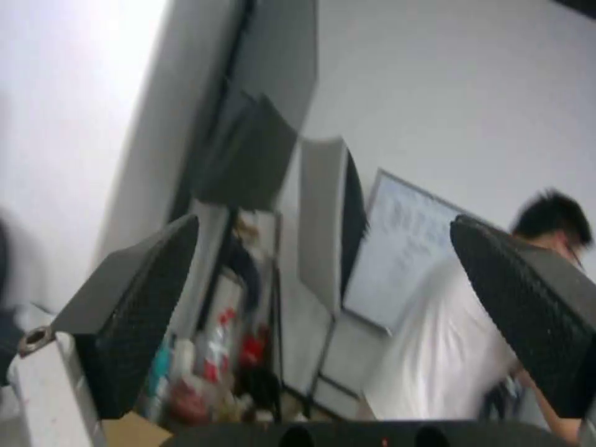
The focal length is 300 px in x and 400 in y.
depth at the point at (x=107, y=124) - 616 mm
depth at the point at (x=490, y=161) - 2436 mm
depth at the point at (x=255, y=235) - 2626 mm
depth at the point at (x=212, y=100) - 674 mm
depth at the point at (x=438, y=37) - 2514 mm
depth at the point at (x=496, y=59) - 2439 mm
